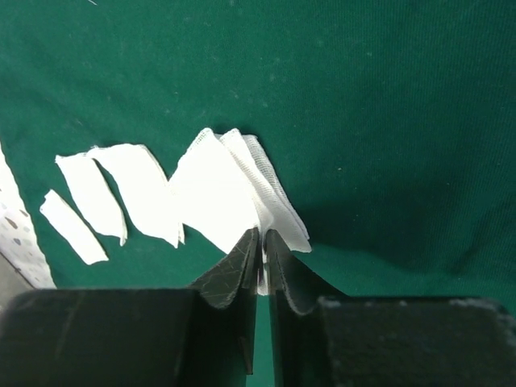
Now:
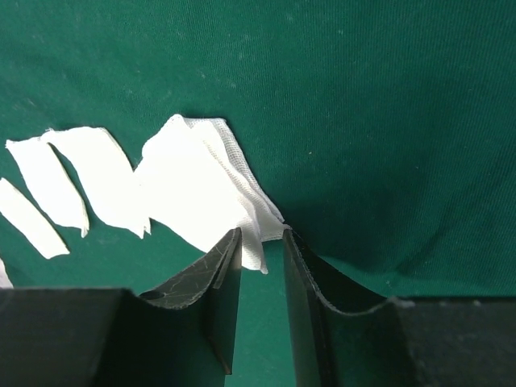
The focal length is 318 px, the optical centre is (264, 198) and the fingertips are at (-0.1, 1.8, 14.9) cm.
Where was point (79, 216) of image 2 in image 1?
[118, 226]
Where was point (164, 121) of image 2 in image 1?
[197, 136]
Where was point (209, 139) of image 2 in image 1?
[241, 154]
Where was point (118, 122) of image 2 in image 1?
[157, 139]
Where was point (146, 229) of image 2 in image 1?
[180, 239]
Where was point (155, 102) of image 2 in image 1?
[190, 121]
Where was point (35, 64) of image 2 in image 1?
[84, 87]
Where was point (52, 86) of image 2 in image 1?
[98, 107]
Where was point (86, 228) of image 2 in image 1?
[124, 237]
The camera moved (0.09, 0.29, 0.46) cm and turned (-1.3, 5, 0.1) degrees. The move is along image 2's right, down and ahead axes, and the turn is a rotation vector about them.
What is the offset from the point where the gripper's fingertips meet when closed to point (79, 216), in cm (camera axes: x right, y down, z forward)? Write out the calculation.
Same point in image 1: (118, 226)
Lens distortion: small
With the camera's turn undone = (118, 226) rotated by (1.3, -5, -0.1) degrees = (83, 220)
Parallax in x = 83 − 79 = 4 px, too small to triangulate
Depth ≈ 21.5 cm
Right of the camera = (x − centre x) × depth ÷ focal length = (79 − 264) × 21.5 ÷ 318 = -12.5 cm
Down from the camera = (y − centre y) × depth ÷ focal length = (216 − 198) × 21.5 ÷ 318 = 1.2 cm
From the fingertips = (right, down, depth) − fingertips = (-12.5, 1.2, 21.5) − (-0.1, 1.8, 14.9) = (-12.4, -0.6, 6.6) cm
Would the fingertips close on that exact spot? no
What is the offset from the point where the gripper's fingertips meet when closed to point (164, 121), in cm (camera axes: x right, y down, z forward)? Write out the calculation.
Same point in image 1: (197, 136)
Lens distortion: small
With the camera's turn undone = (197, 136) rotated by (1.3, -5, -0.1) degrees = (167, 127)
Parallax in y = 127 − 121 = 6 px, too small to triangulate
Depth ≈ 14.1 cm
Right of the camera = (x − centre x) × depth ÷ focal length = (164 − 264) × 14.1 ÷ 318 = -4.4 cm
Down from the camera = (y − centre y) × depth ÷ focal length = (121 − 198) × 14.1 ÷ 318 = -3.4 cm
From the fingertips = (right, down, depth) − fingertips = (-4.4, -3.4, 14.1) − (-0.1, 1.8, 14.9) = (-4.3, -5.2, -0.8) cm
Would the fingertips close on that exact spot? no
